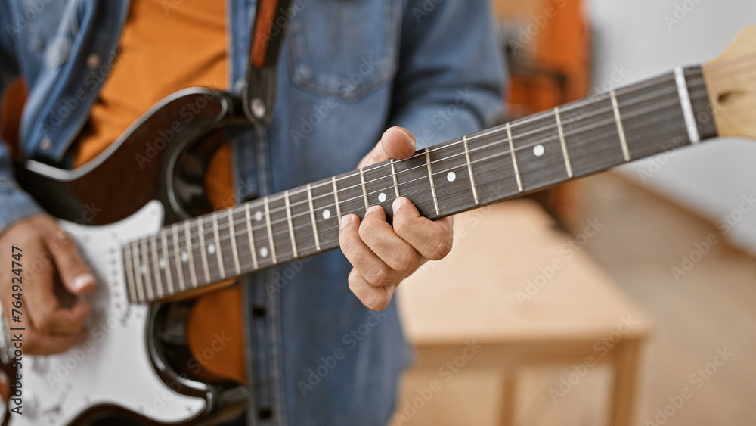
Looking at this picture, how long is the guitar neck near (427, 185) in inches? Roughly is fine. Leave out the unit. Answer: 16
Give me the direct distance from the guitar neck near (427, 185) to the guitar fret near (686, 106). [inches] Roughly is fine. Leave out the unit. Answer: 6
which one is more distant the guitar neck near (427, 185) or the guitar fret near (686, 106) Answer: guitar neck
